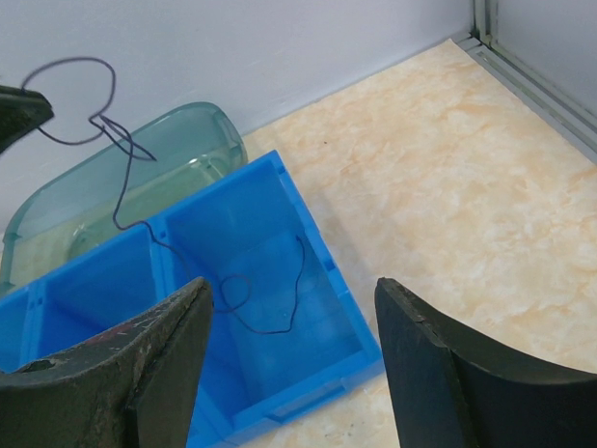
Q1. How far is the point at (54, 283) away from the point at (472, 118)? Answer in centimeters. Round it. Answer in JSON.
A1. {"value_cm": 54}

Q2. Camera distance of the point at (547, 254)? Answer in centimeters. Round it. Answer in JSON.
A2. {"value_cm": 39}

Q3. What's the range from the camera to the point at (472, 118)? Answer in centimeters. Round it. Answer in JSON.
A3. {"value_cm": 54}

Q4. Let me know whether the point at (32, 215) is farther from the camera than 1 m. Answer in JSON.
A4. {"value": false}

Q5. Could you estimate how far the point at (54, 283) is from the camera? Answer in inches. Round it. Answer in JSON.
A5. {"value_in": 18}

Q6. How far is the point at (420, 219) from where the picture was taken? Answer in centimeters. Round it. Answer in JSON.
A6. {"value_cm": 47}

